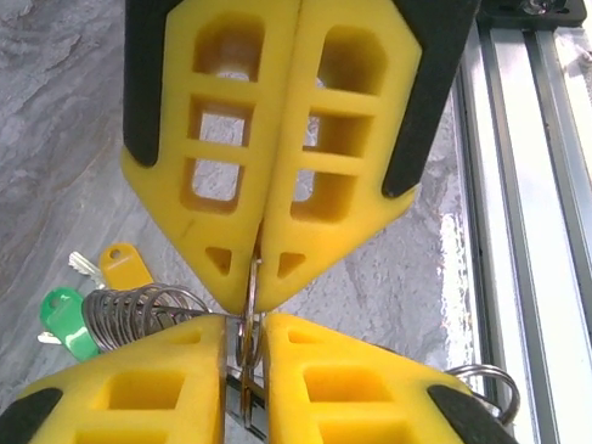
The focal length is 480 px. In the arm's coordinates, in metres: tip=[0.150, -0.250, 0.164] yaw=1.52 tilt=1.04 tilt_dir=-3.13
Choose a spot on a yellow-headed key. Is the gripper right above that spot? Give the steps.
Yellow-headed key: pixel (123, 264)
Spot straight below the gripper: (276, 418)
Gap right in the picture ~ -0.077 m
Gap up in the picture ~ 0.072 m
Picture right, in the arm's axes = (cos(yaw), sin(yaw)) = (cos(1.52), sin(1.52)) = (0.051, 0.999)
Picture up, in the arm's axes = (-sin(yaw), cos(yaw)) = (-0.999, 0.051)
Move = gap right * picture right + gap up * picture up = -0.077 * (0.051, 0.999) + 0.072 * (-0.999, 0.051) = (-0.076, -0.073) m
Target = tip + move = (0.150, -0.250) + (-0.076, -0.073) = (0.074, -0.323) m
Length of the move = sqrt((-0.076)**2 + (-0.073)**2) = 0.105 m
Lined up (within 0.02 m)? 0.105 >= 0.02, so no
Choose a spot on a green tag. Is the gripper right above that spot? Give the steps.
Green tag: pixel (62, 313)
Spot straight below the gripper: (276, 418)
Gap right in the picture ~ -0.101 m
Gap up in the picture ~ 0.045 m
Picture right, in the arm's axes = (cos(yaw), sin(yaw)) = (cos(1.52), sin(1.52)) = (0.051, 0.999)
Picture up, in the arm's axes = (-sin(yaw), cos(yaw)) = (-0.999, 0.051)
Move = gap right * picture right + gap up * picture up = -0.101 * (0.051, 0.999) + 0.045 * (-0.999, 0.051) = (-0.050, -0.099) m
Target = tip + move = (0.150, -0.250) + (-0.050, -0.099) = (0.100, -0.349) m
Length of the move = sqrt((-0.050)**2 + (-0.099)**2) = 0.111 m
Lined up (within 0.02 m)? 0.111 >= 0.02, so no
